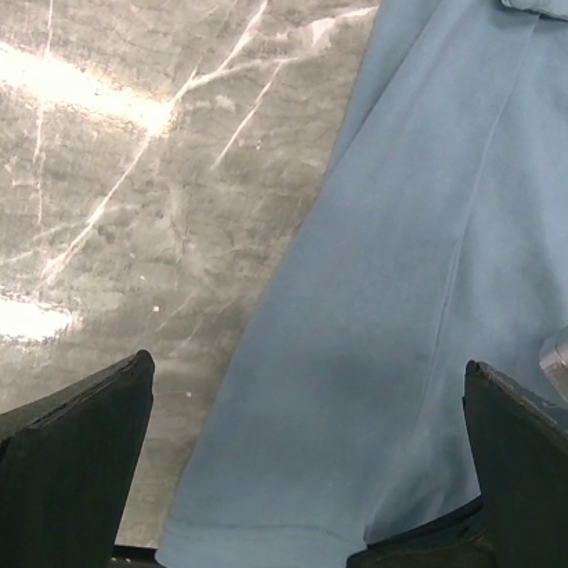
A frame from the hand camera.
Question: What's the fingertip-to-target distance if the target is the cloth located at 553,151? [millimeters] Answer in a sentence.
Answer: The gap between the jaw tips and the cloth located at 553,151 is about 223 mm.

